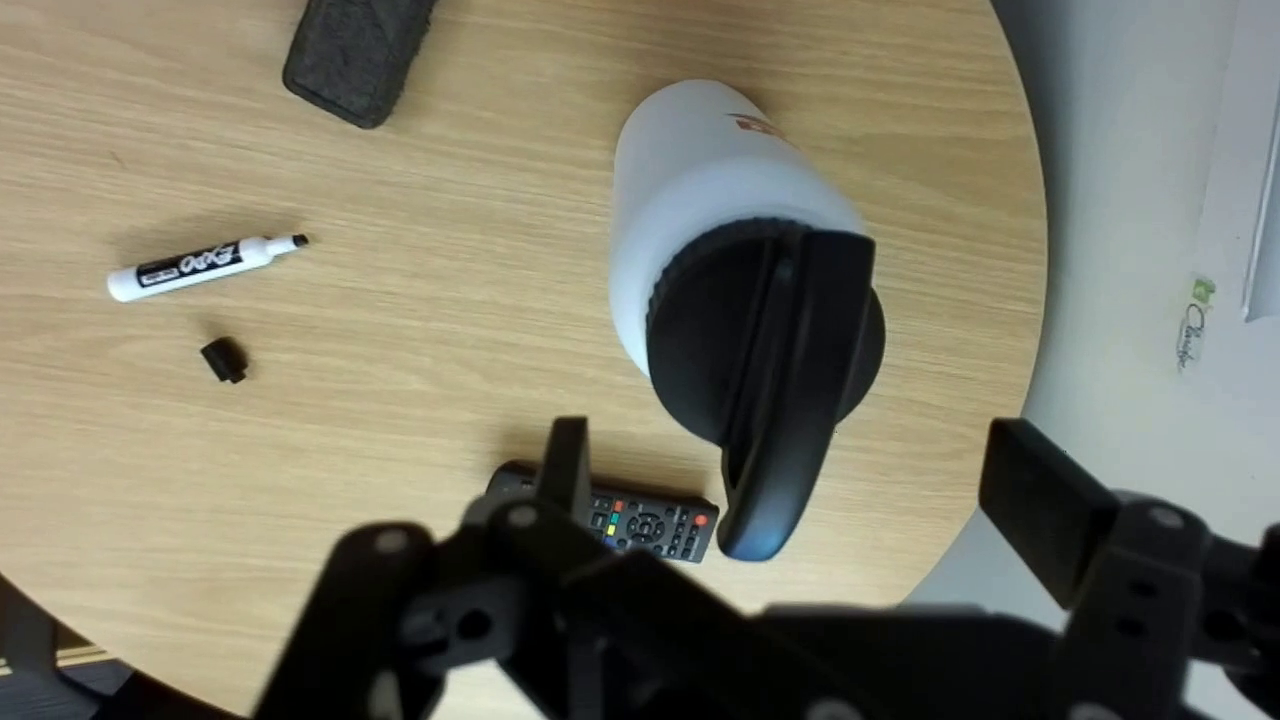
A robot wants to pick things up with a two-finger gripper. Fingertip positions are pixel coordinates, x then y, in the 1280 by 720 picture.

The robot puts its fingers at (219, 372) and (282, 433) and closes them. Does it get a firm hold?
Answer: No

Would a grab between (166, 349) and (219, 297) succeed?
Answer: No

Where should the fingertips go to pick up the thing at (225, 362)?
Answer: [[201, 380], [257, 335]]

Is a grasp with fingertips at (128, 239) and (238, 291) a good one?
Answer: Yes

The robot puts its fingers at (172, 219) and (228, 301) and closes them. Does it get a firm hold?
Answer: Yes

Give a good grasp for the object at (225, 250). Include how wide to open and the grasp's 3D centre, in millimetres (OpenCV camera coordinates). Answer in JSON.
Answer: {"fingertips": [[198, 228], [231, 288]], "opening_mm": 39, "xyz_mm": [-256, -62, 438]}

